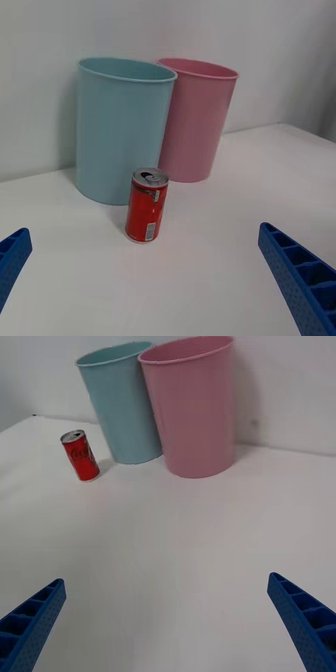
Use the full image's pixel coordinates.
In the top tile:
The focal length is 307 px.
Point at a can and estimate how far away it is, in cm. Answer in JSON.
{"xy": [147, 203], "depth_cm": 40.6}
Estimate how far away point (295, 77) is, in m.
0.994
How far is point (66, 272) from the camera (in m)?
0.366
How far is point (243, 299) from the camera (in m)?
0.367
